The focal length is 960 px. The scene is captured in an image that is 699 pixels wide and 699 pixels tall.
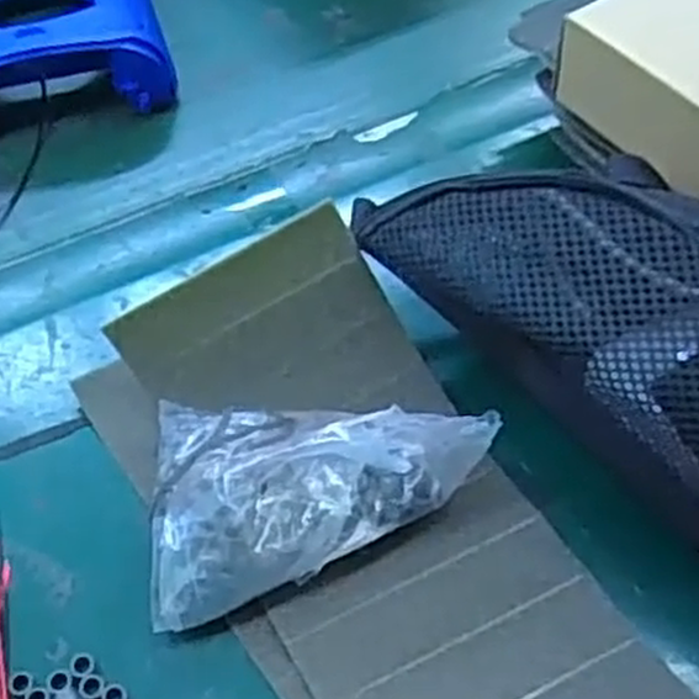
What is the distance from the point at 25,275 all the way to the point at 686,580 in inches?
14.09

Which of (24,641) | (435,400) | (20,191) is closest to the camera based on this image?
(24,641)

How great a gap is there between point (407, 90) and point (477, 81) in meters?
0.044

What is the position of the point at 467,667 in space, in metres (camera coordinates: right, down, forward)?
(0.044, 0.121, 0.378)

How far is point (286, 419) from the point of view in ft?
1.305

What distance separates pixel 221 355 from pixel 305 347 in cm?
4.0

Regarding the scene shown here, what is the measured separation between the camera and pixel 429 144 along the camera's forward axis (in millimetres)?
593

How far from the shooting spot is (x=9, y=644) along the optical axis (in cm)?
37.7

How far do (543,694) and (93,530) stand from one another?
196 millimetres

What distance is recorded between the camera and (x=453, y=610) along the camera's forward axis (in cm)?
39.4

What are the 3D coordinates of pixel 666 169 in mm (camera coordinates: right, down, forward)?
(148, -86, 492)

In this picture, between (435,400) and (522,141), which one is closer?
(435,400)

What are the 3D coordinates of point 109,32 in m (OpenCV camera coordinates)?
(-0.152, -0.200, 0.596)

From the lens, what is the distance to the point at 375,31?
0.689m

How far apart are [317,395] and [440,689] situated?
0.146m

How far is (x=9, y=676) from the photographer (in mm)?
365

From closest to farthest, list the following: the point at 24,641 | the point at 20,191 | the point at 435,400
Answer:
1. the point at 24,641
2. the point at 435,400
3. the point at 20,191

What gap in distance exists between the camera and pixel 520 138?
0.586m

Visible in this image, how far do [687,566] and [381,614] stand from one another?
12.3cm

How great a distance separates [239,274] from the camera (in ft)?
1.456

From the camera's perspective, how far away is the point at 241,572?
14.60 inches

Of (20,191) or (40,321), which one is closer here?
(40,321)
